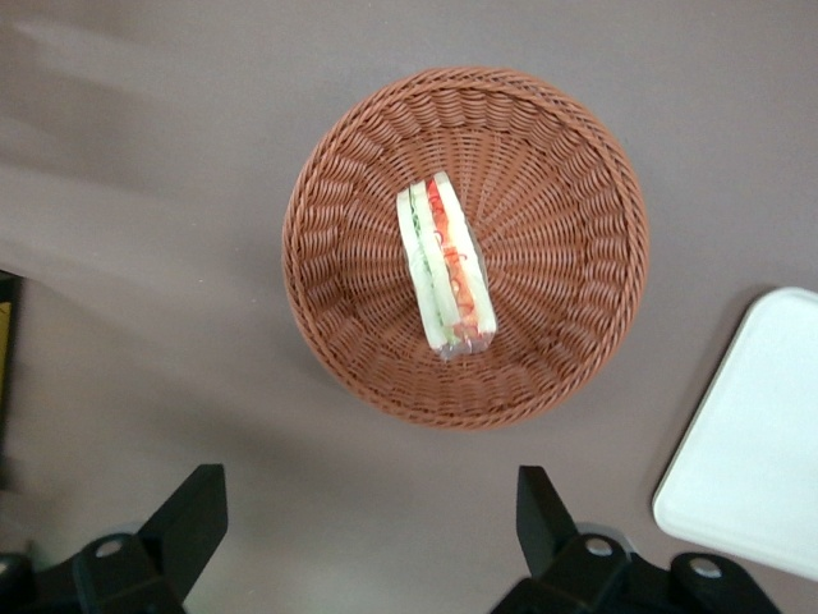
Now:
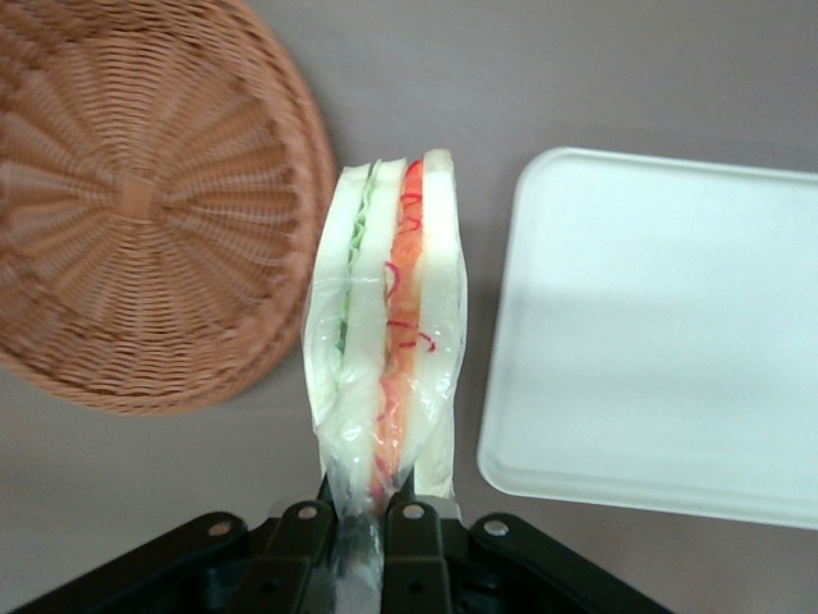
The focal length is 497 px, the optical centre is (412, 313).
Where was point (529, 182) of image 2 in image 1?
[758, 308]
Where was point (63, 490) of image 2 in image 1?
[302, 465]
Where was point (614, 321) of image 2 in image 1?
[788, 420]
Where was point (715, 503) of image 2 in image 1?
out of view
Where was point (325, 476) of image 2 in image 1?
on the gripper
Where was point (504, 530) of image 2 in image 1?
on the gripper
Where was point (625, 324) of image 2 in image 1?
[797, 424]
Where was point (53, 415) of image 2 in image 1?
[315, 404]
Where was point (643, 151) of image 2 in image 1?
out of view
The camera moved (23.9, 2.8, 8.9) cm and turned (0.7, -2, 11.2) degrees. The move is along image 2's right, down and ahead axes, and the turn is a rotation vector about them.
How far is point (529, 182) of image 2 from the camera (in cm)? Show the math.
Same point in image 1: (758, 308)
Lens distortion: small
Corrected for the turn = (758, 308) rotated by (-0.7, 2, -11.2) degrees = (777, 244)
Disparity in x = 777 - 529 = 248 px
Pixels from centre = 777 - 412 = 365 px
Depth = (focal length * move right - pixels from centre * move ahead) / disparity = (497 * 23.9 - 365 * 8.9) / 248 = (11878.3 - 3248.5) / 248 = 8629.8 / 248 = 34.8 cm
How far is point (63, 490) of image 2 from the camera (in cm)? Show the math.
Same point in image 1: (302, 465)
Lens distortion: small
Corrected for the turn = (302, 465) rotated by (-0.7, 2, -11.2) degrees = (352, 487)
Disparity in x = 352 - 63 = 289 px
Pixels from centre = 352 - 412 = -60 px
Depth = (focal length * move right - pixels from centre * move ahead) / disparity = (497 * 23.9 - (-60) * 8.9) / 289 = (11878.3 - (-534)) / 289 = 12412.3 / 289 = 42.9 cm
